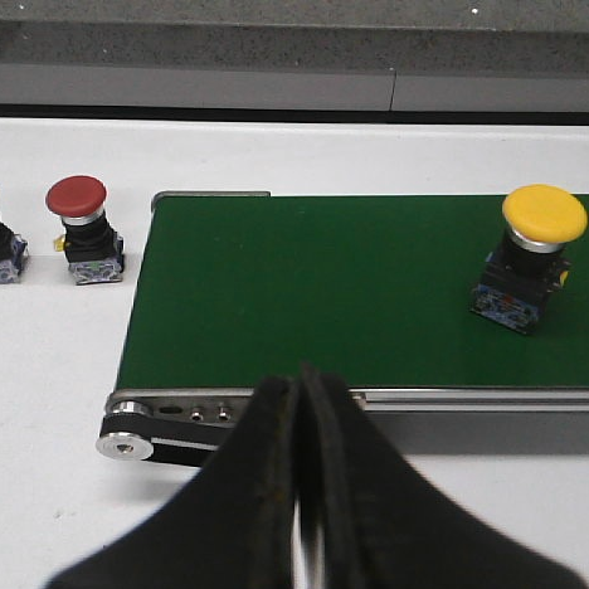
1. Is the width of the yellow button located at [544, 213] above 5 cm? Write 1 for yes and 0 for no.
0
2. So which is further, the red button located at [77, 195] or the yellow button located at [544, 213]?
the red button
3. How much is the width of the red button located at [77, 195]?
3.6 cm
